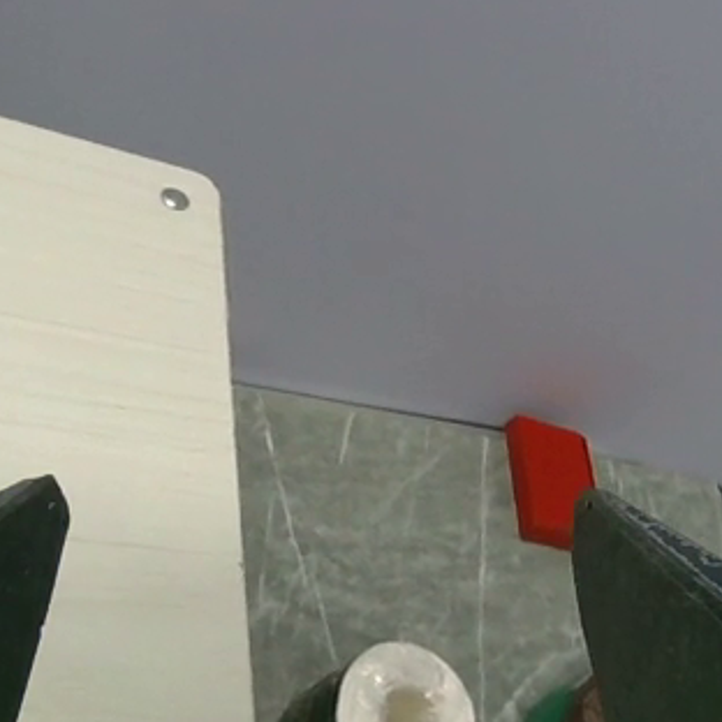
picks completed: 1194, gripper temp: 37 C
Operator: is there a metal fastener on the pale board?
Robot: Yes, near its corner.
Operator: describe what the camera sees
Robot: Two dark gripper fingers over a grey-green marbled surface with a red block, a pale wood-grain board, a whitish round object at the bottom edge and a grey panel behind.
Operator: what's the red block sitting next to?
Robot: It's on the grey-green marbled surface, right up against the plain grey panel.
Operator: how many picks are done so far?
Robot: 1194 picks are done.
Operator: Whats the length of the red rectangular block located at <547, 477>
Report lengths in inches.
Robot: 5.1
